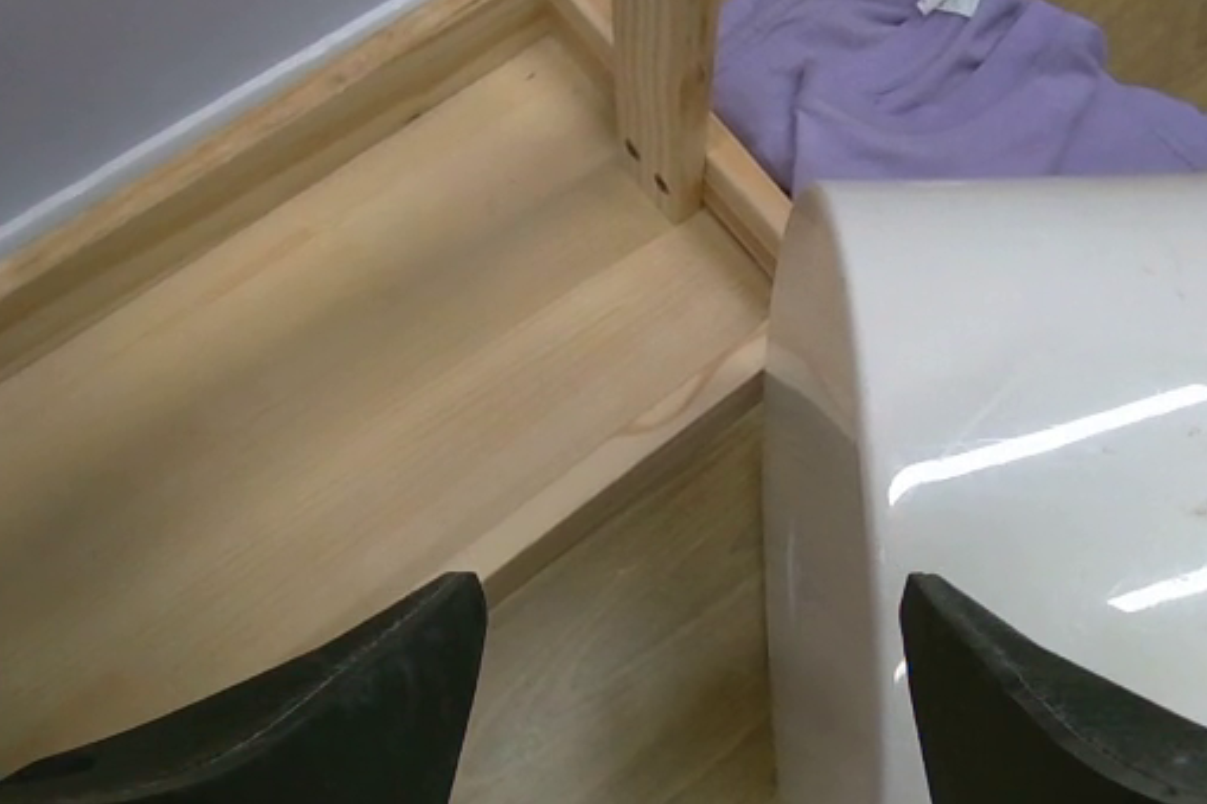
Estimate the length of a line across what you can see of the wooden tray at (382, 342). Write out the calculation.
Physical size ≈ 24.0 cm
Opposite edges: (223, 134), (504, 593)
Size in the image = √((504 − 223)² + (593 − 134)²) = 538 px
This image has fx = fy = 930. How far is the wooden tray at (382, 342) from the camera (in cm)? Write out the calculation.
Depth = focal length × physical size / size in the image = 930 × 24.0 / 538 = 41.5 cm
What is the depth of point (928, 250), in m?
0.204
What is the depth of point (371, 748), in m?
0.105
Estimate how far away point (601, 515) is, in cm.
41.6
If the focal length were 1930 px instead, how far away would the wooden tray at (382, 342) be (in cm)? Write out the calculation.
Depth = focal length × physical size / size in the image = 1930 × 24.0 / 538 = 86.1 cm
